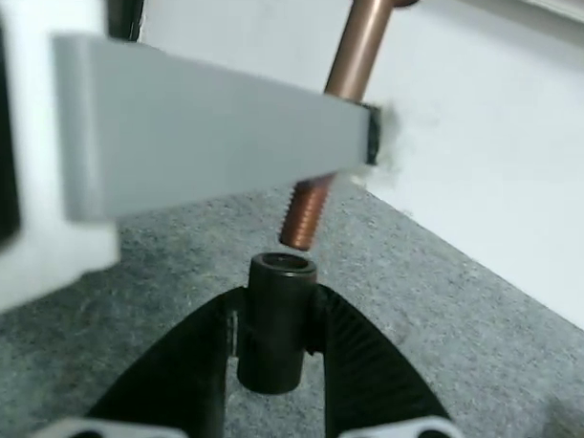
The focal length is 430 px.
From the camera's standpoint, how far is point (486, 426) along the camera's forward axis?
274 mm

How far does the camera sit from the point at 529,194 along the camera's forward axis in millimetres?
410

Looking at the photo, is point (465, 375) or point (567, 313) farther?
point (567, 313)

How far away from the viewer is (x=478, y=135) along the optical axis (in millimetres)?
423

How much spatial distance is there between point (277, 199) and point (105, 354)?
0.23m

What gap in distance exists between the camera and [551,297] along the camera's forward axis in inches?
16.64

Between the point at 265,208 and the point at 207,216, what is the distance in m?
0.06

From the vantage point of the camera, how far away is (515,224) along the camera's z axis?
0.42 meters

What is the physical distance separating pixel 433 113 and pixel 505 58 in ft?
0.26

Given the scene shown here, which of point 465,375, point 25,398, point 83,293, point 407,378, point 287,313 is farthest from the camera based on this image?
point 465,375

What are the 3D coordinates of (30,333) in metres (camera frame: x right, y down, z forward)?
(-0.136, 0.059, 0.227)

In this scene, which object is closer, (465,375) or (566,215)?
(465,375)

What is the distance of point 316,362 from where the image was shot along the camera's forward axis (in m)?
0.27

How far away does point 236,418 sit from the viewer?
0.22m

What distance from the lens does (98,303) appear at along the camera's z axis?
10.06 inches

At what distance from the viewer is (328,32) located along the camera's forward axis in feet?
1.61

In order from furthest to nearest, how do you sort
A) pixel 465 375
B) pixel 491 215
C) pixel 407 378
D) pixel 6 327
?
pixel 491 215 → pixel 465 375 → pixel 6 327 → pixel 407 378

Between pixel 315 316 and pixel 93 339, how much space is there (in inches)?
6.67

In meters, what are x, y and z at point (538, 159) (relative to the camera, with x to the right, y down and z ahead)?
(0.229, -0.056, 0.398)

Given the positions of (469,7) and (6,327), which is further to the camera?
(469,7)

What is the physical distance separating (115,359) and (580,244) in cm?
39.9

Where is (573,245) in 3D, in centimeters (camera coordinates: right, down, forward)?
(26.3, 2.5, 40.0)

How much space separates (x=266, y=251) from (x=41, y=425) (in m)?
0.19
